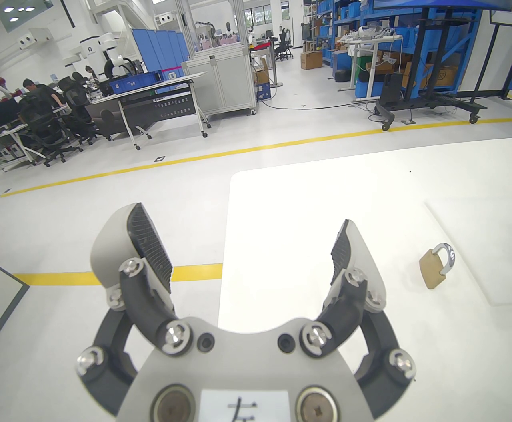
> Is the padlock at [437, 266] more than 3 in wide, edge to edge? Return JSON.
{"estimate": false}
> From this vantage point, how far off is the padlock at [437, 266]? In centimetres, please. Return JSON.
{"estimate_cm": 23.3}
